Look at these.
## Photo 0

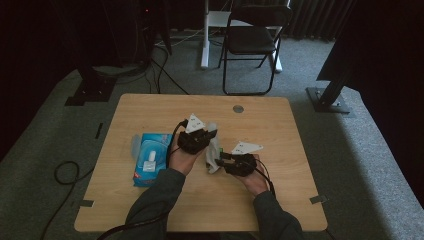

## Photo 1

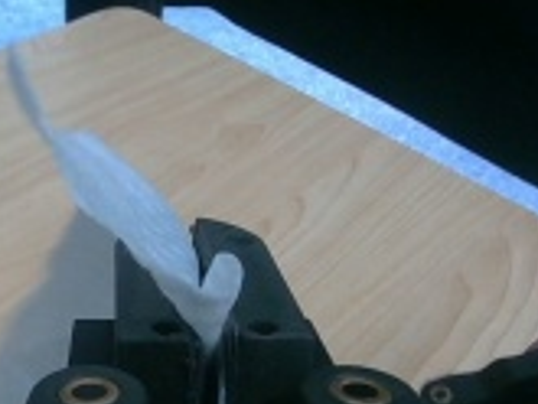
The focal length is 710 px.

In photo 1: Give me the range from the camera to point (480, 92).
about 131.8cm
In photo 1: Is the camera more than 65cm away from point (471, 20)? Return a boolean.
true
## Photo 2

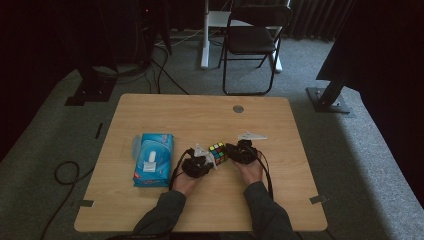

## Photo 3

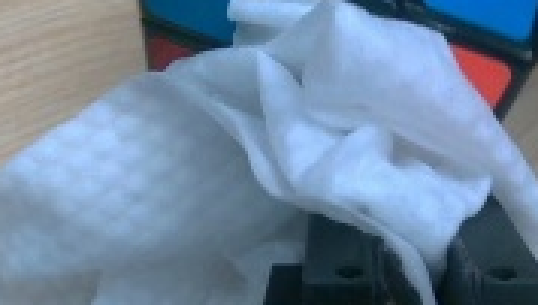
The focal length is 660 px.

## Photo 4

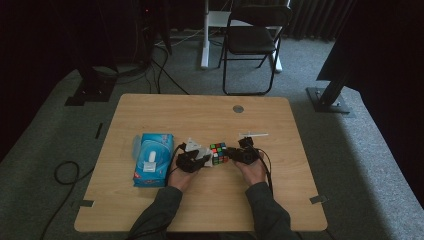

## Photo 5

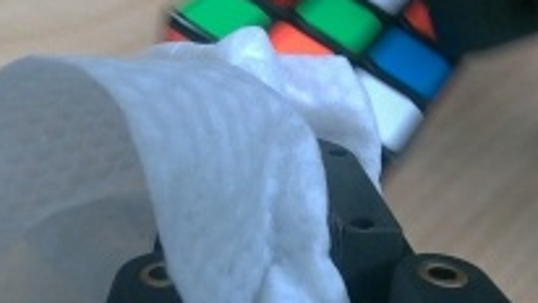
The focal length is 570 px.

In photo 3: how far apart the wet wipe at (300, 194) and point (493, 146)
about 2.6cm
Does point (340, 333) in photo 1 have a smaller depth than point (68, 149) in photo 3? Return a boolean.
false
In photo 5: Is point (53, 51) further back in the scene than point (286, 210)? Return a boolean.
true
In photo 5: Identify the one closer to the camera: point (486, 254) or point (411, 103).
point (411, 103)
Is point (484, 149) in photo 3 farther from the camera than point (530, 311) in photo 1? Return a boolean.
false
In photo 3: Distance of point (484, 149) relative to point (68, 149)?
about 5.6cm
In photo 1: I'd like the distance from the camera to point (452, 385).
about 19.3cm
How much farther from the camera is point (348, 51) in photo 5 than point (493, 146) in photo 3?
4.3cm
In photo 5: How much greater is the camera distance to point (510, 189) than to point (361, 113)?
about 9.3cm
